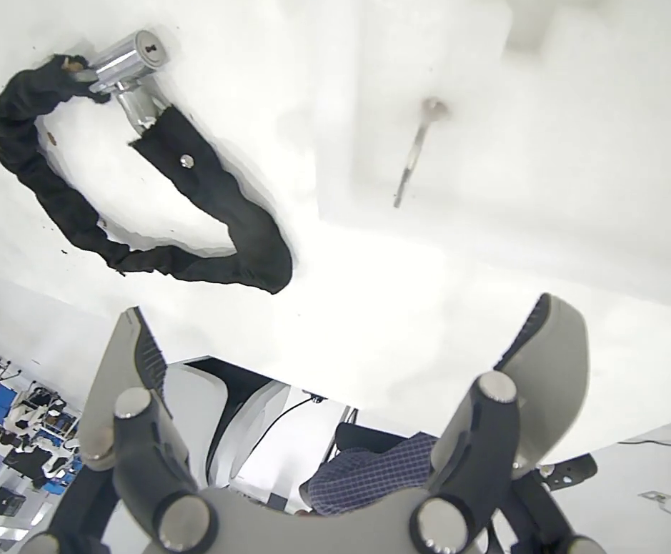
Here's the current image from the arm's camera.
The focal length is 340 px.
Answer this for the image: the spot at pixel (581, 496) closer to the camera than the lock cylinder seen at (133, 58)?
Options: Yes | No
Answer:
No
